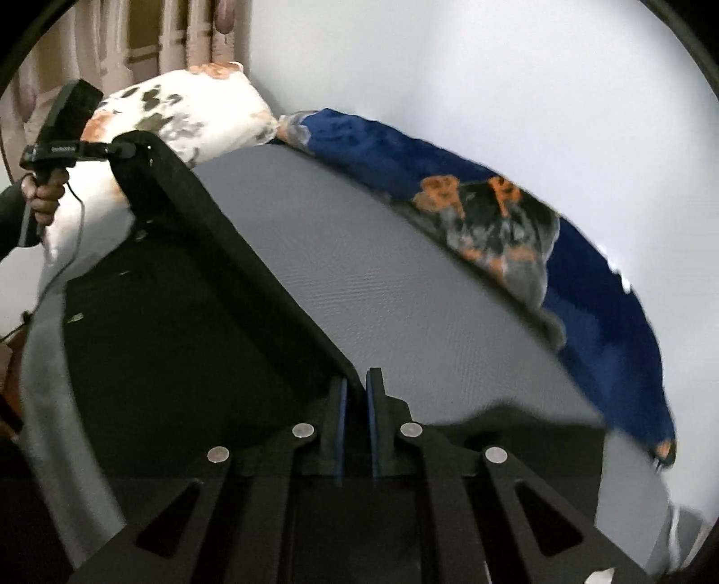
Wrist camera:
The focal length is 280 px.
[request] Work out which of the spot at column 467, row 304 and the spot at column 502, row 381 is closer to the camera.
[reply] the spot at column 502, row 381
[request] Any idea how far the spot at column 299, row 239 is from the spot at column 454, row 340 in inches?
[reply] approximately 8.9 in
[request] Is it the spot at column 148, row 303 or the spot at column 482, row 185 that's farther from the camera?
[reply] the spot at column 482, row 185
[request] Depth to the spot at column 299, row 239, please. I need it in inches.
[reply] approximately 13.7 in
[request] dist the spot at column 178, row 249 to the spot at column 467, row 304 in inches?
[reply] approximately 14.8 in
[request] I'd like the distance from the camera to the spot at column 178, row 249. I need it in inches.
[reply] approximately 11.8 in
[request] Length of the straight line joining the spot at column 482, row 185 and the spot at column 502, row 381 in inches?
[reply] approximately 9.6 in
